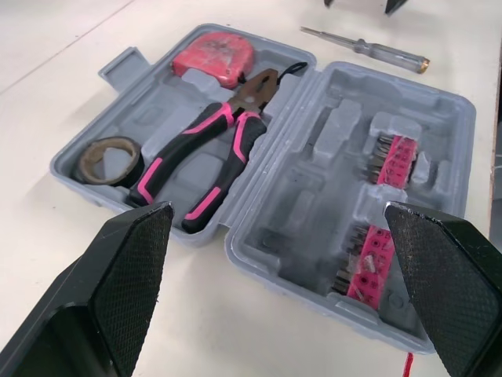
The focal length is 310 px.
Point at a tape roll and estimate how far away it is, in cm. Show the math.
Pixel: (92, 155)
Endpoints: (78, 159), (143, 163)
Size in pixels = √((143 - 78)² + (163 - 159)²) = 65 px
True size ≈ 4.4 cm
Depth = focal length × true size / size in pixels = 310 × 4.4 / 65 = 21.0 cm
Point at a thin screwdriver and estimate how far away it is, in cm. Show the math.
Pixel: (406, 60)
Endpoints: (304, 26), (427, 67)
Size in pixels = √((427 - 304)² + (67 - 26)²) = 130 px
True size ≈ 13.1 cm
Depth = focal length × true size / size in pixels = 310 × 13.1 / 130 = 31.2 cm
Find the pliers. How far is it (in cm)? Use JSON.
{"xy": [241, 111], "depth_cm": 23.9}
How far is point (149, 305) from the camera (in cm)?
8.0
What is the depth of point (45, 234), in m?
0.190
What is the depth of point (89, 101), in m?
0.260
